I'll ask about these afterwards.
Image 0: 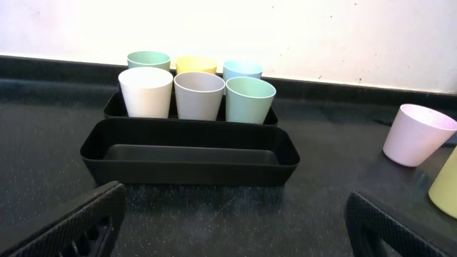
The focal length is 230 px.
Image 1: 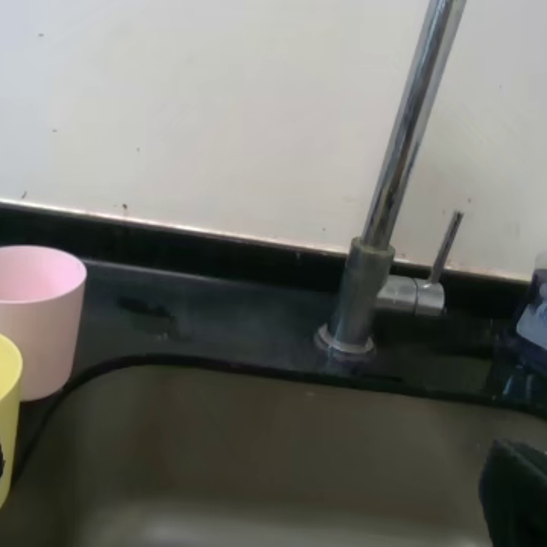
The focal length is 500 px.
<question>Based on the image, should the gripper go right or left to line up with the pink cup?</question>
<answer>Left</answer>
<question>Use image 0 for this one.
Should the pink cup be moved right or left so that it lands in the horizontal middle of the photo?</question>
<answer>Left</answer>
